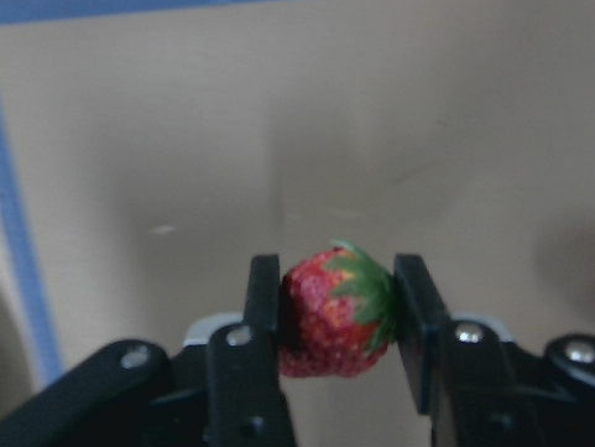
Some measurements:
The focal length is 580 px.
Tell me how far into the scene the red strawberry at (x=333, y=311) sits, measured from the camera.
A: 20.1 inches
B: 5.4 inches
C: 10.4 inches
B
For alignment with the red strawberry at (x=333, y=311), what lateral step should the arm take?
Left by 0.1 inches.
